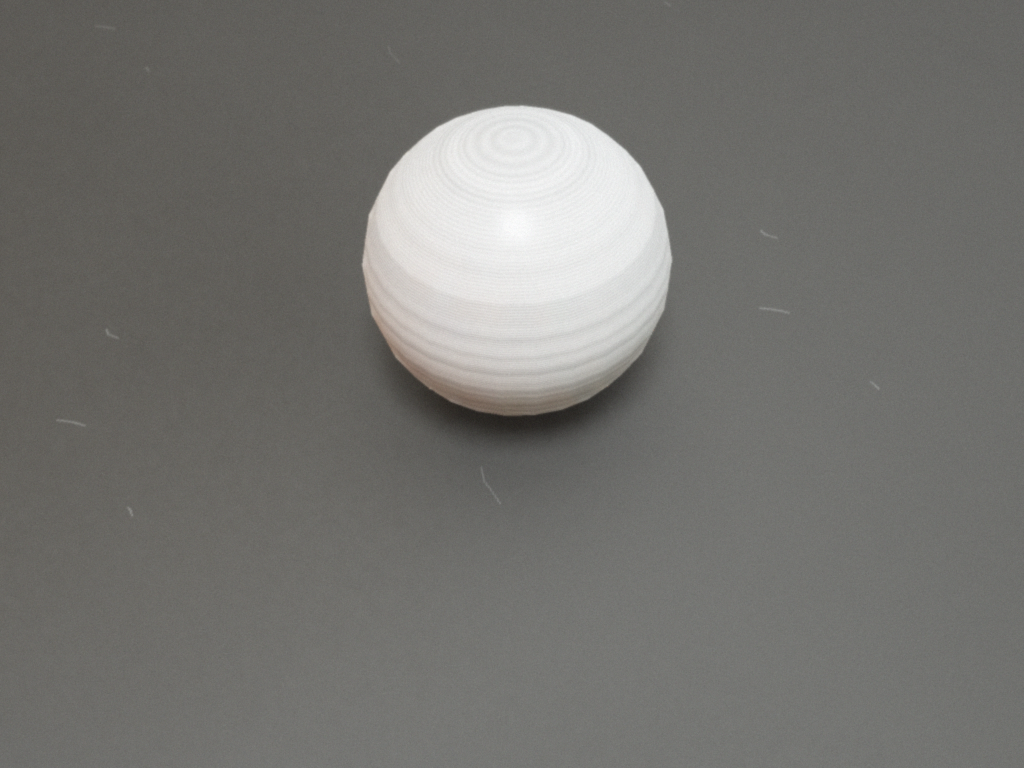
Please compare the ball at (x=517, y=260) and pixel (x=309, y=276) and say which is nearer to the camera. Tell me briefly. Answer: That would be the ball at (x=517, y=260).
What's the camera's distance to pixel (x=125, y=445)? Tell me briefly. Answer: That's 24.9cm.
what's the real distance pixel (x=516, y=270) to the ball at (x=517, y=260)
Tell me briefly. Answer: Estimated: 0.2cm.
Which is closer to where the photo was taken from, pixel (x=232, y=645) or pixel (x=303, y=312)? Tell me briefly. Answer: Looks like pixel (x=232, y=645).
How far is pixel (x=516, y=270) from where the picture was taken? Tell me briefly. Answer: The camera is 20.5cm from pixel (x=516, y=270).
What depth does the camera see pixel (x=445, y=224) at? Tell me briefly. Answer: It's 20.7cm away.
